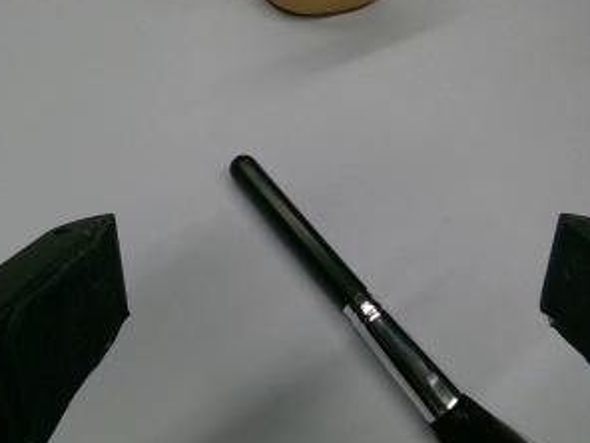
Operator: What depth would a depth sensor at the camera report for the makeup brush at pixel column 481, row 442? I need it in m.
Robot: 0.131 meters.
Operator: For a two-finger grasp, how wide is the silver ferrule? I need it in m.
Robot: 0.013 meters.
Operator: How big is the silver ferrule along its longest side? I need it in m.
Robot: 0.045 meters.
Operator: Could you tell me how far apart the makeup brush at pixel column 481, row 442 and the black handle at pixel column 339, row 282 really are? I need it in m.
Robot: 0.066 meters.
